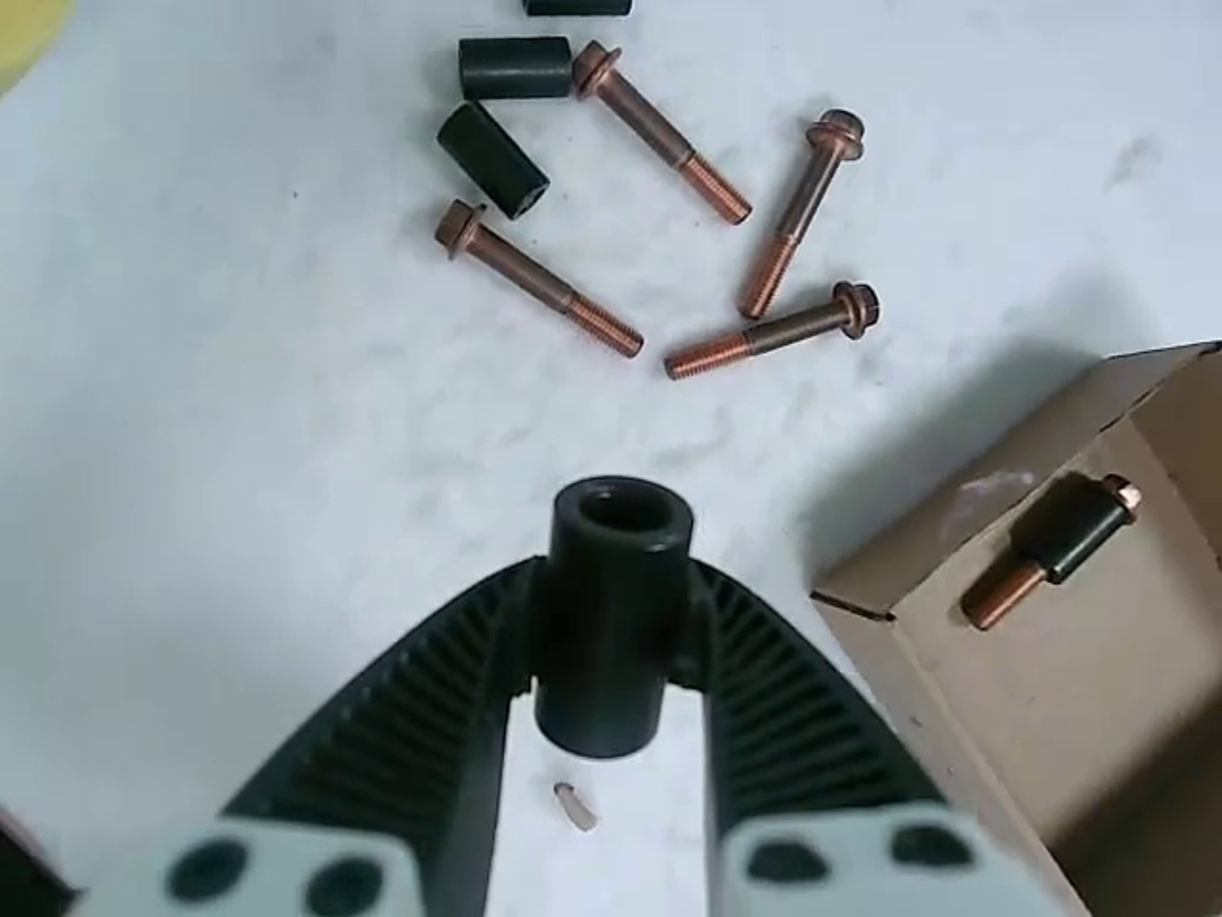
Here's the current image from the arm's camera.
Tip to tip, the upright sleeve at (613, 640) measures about 0.041 metres.
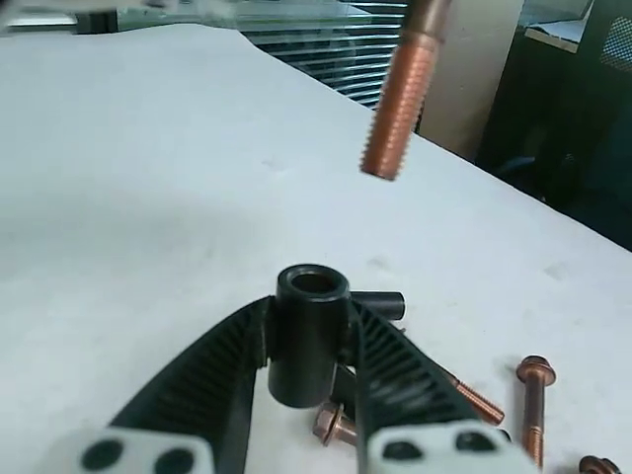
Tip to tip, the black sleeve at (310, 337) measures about 0.039 metres.
